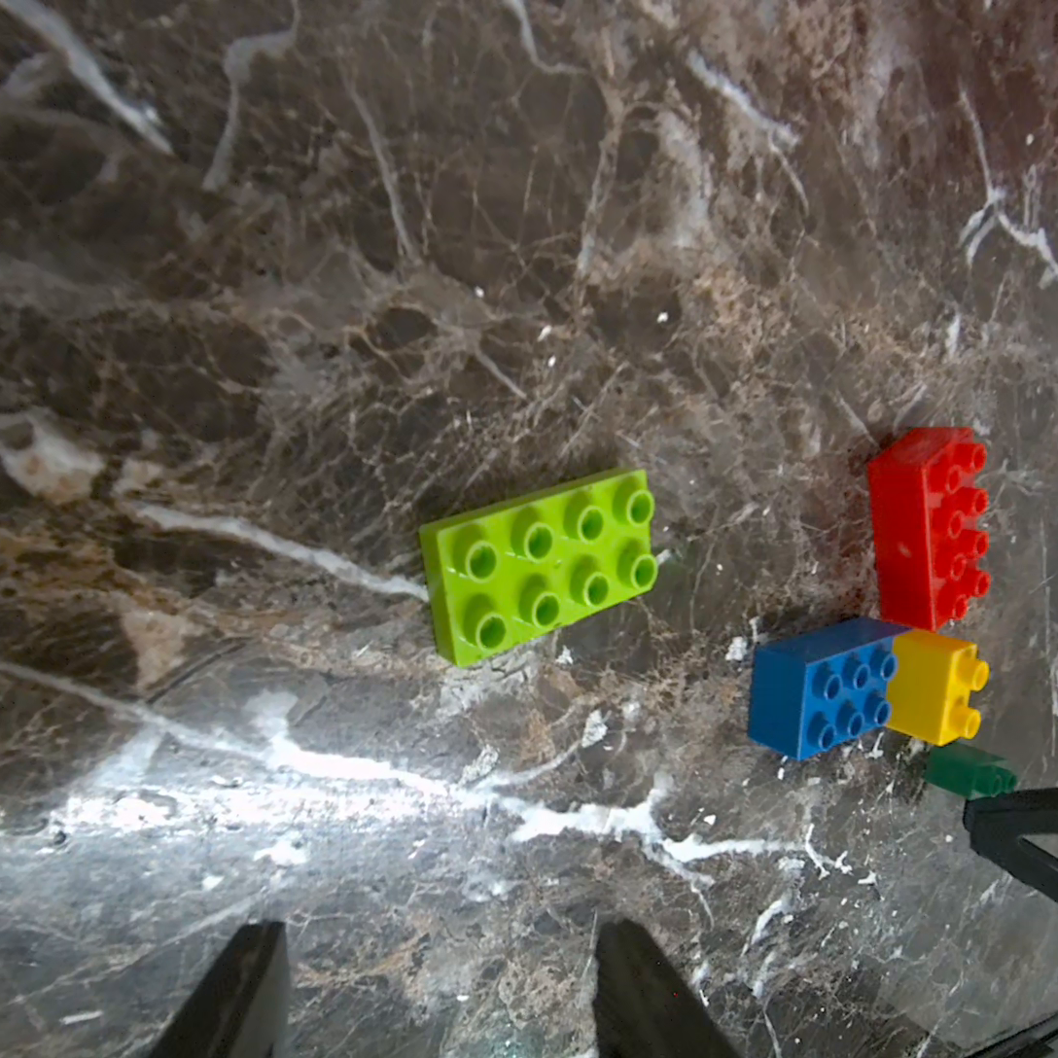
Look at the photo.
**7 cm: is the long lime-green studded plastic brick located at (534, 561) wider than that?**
No.

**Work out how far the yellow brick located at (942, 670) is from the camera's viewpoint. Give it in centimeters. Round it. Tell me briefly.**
22 cm.

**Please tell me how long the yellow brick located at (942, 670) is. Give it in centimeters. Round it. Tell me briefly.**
3 cm, roughly.

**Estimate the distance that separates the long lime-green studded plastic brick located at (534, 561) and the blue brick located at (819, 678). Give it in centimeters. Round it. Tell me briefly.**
Roughly 12 cm.

